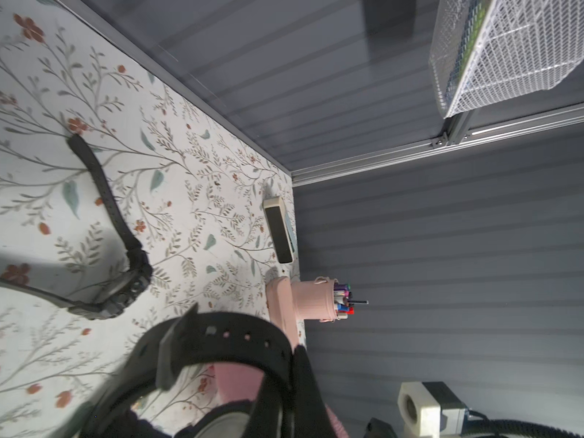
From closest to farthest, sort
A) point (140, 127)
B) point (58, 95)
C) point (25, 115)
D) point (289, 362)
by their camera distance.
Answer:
point (289, 362) → point (25, 115) → point (58, 95) → point (140, 127)

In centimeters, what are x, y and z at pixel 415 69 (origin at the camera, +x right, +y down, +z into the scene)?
(21.0, -23.8, 42.3)

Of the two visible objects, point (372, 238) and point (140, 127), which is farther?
point (372, 238)

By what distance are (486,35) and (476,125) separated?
540 millimetres

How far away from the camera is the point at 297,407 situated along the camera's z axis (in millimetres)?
65

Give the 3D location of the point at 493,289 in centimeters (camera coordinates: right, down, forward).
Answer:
(48.7, 16.0, 60.6)

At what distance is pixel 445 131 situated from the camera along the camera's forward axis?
64.4cm

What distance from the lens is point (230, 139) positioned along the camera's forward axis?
1.545ft

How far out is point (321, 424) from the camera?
0.061 meters

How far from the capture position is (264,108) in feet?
1.593

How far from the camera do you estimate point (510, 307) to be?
59.0cm

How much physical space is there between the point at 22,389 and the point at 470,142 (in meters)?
0.871

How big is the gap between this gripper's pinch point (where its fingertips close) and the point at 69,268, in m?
0.223

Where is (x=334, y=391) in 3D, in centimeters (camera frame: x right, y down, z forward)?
(12.0, 46.4, 71.0)

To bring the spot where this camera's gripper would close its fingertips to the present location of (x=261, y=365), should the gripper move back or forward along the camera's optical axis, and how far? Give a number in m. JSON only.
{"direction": "back", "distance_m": 0.020}

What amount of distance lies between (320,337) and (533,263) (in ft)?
1.825

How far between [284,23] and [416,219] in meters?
0.564

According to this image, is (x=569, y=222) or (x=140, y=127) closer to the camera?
(x=140, y=127)

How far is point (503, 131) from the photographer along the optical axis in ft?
2.053

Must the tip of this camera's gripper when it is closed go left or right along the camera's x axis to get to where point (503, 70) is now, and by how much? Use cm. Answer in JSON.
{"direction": "right", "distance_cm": 20.9}

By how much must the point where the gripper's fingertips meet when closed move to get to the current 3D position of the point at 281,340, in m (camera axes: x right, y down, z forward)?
(-0.002, -0.011, -0.010)

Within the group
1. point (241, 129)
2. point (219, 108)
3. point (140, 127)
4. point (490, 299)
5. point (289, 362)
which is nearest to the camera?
point (289, 362)

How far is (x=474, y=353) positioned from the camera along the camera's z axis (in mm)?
603

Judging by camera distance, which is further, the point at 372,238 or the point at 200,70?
the point at 372,238

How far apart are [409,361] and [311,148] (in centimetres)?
58.8

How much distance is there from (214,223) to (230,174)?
107mm

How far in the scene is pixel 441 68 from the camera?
1.011 ft
